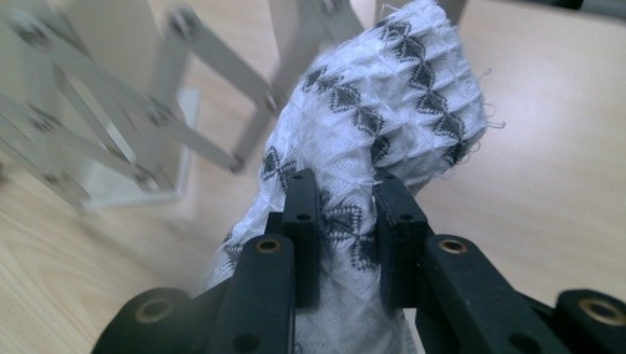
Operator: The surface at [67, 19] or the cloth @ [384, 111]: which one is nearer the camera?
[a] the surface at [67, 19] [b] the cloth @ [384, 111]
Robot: [b]
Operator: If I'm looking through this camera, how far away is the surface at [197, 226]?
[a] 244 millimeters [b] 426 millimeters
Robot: [a]
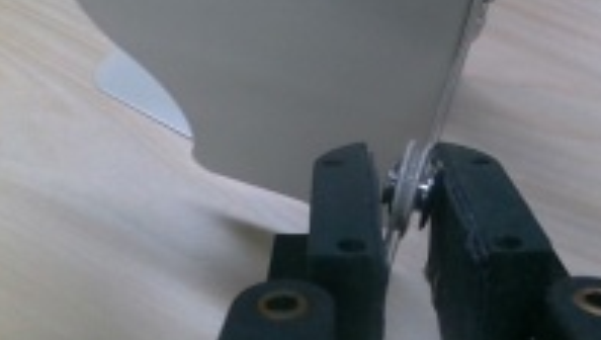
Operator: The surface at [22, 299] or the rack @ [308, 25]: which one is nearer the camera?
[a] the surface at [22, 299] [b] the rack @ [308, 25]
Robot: [b]
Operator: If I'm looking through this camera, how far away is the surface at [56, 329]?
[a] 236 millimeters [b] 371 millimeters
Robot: [a]
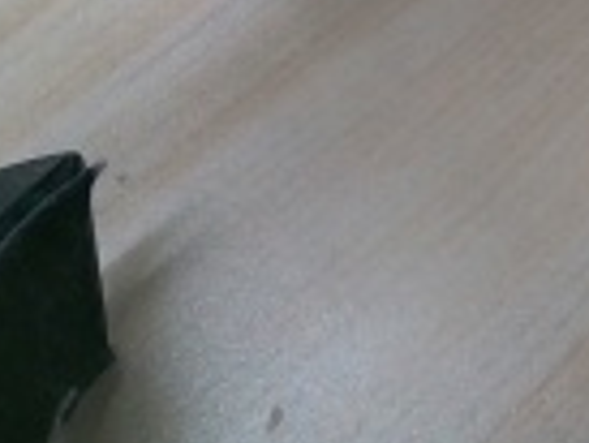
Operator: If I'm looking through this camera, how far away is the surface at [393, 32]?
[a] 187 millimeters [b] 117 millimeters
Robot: [b]
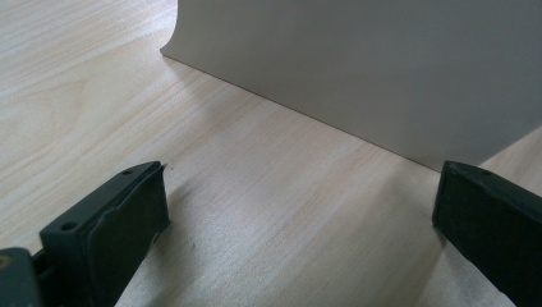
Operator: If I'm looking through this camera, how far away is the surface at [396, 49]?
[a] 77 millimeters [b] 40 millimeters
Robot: [a]
